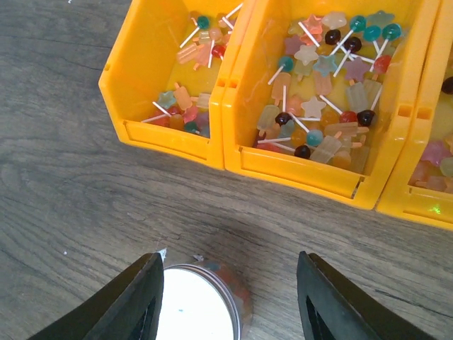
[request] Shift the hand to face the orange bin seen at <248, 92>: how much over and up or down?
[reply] right 1.4 centimetres, up 3.5 centimetres
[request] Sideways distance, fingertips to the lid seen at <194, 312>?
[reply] left 2.3 centimetres
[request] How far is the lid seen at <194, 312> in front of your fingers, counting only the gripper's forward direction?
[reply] 5.6 centimetres
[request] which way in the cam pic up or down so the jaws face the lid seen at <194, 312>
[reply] down
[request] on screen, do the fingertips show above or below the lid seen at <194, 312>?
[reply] above
